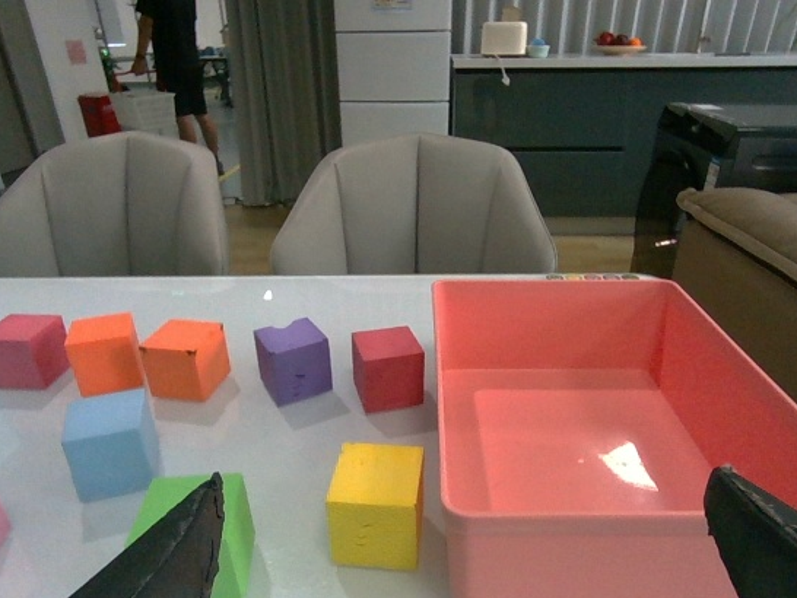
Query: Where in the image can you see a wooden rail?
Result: No wooden rail in this image
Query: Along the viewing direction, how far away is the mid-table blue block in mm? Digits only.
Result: 446
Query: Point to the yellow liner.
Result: Can't see any yellow liner
